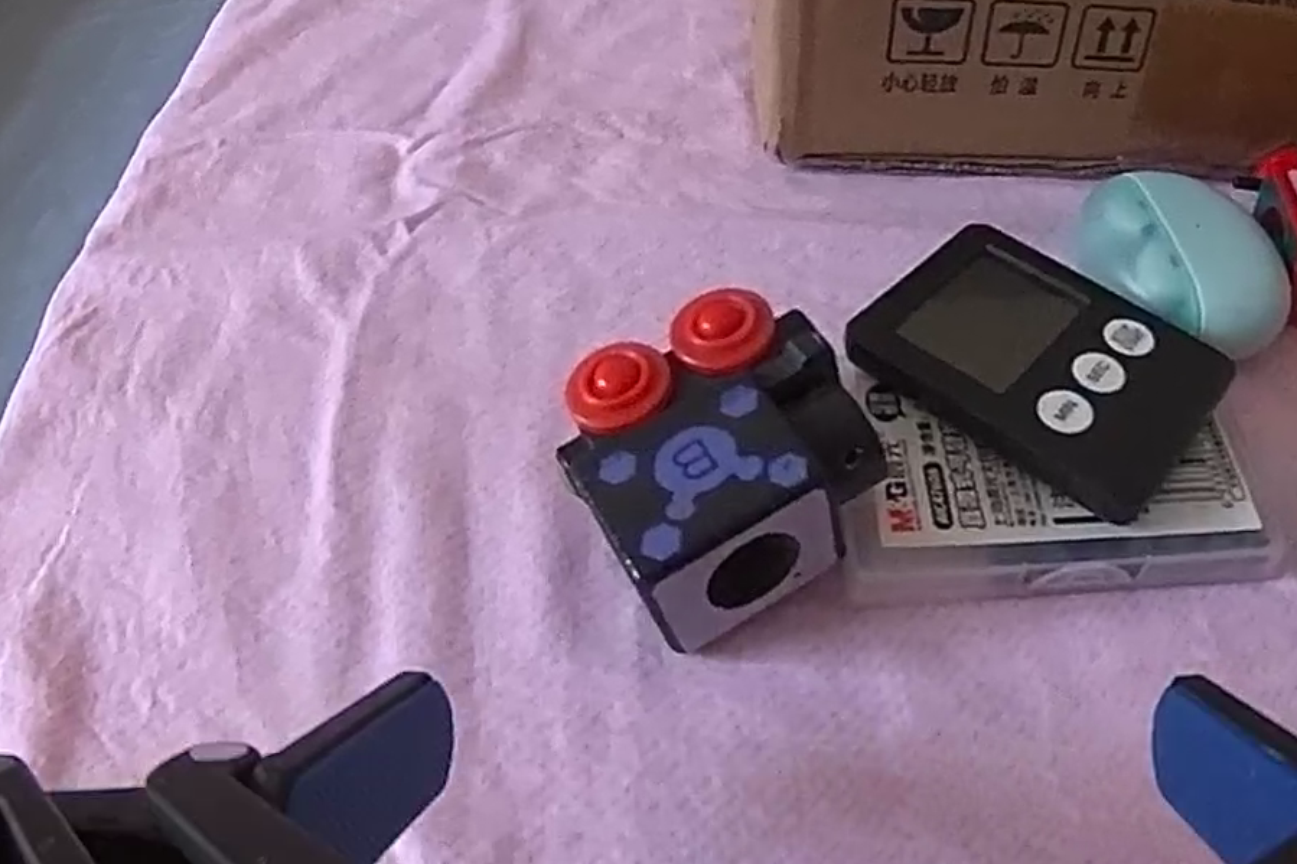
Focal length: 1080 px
Operator: Would a leftward swipe starting at the black timer, as seen by the camera, head toward the black cube toy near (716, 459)?
Robot: Yes.
Operator: If a plate must go to the left of both the black timer and the black cube toy in the image, which one must it go beside, the black timer or the black cube toy?
Robot: The black cube toy.
